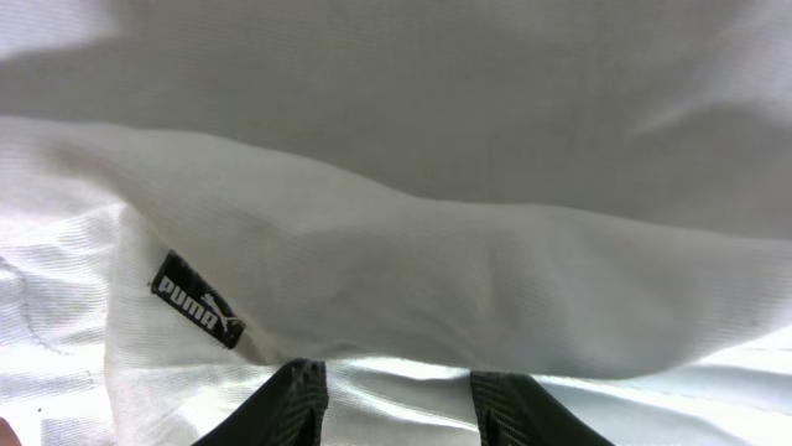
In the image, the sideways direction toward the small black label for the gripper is left.
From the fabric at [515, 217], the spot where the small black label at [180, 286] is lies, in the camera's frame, 8.0 cm to the left, 1.7 cm down and 1.0 cm forward.
